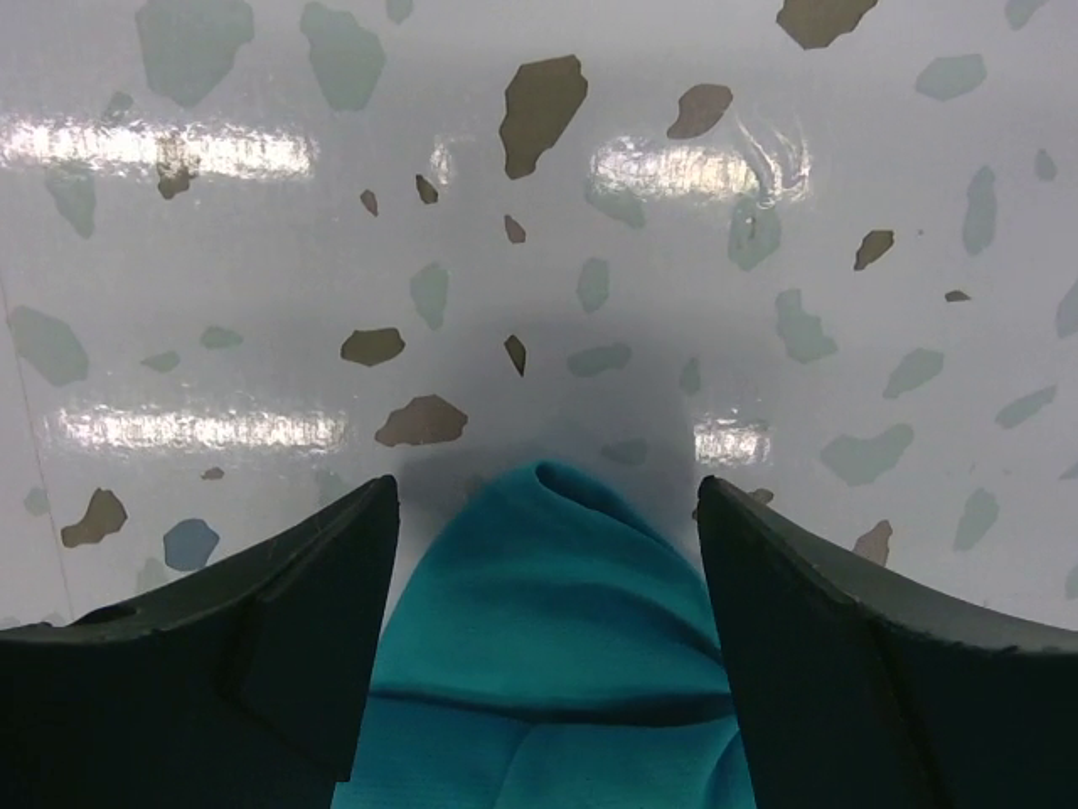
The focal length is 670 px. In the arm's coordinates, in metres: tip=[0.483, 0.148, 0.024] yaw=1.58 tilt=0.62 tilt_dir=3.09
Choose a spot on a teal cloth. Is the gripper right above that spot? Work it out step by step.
Teal cloth: at (551, 675)
Going straight down, the gripper lands at: (546, 494)
Offset right in the picture: about 0.001 m
Offset up in the picture: about -0.043 m
Picture right, in the arm's axes = (cos(yaw), sin(yaw)) = (cos(1.58), sin(1.58)) = (-0.009, 1.000)
Picture up, in the arm's axes = (-sin(yaw), cos(yaw)) = (-1.000, -0.009)
Move = offset right * picture right + offset up * picture up = 0.001 * (-0.009, 1.000) + (-0.043) * (-1.000, -0.009) = (0.043, 0.001) m
Target = tip + move = (0.483, 0.148) + (0.043, 0.001) = (0.526, 0.149) m
Distance to move = sqrt(0.043^2 + 0.001^2) = 0.043 m
Lined up (within 0.02 m)? 0.043 >= 0.02, so no
